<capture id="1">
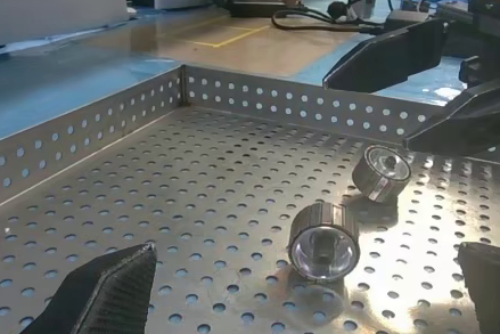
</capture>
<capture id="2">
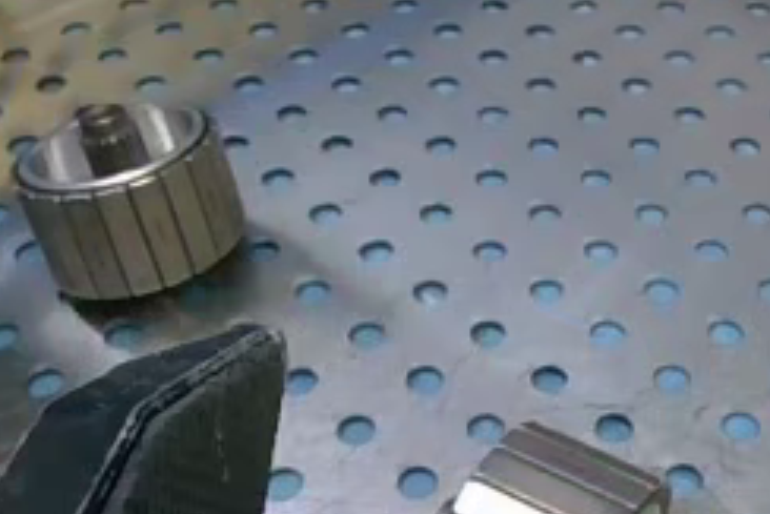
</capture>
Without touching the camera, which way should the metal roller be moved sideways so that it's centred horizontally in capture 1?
left

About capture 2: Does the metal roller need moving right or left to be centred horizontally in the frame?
right

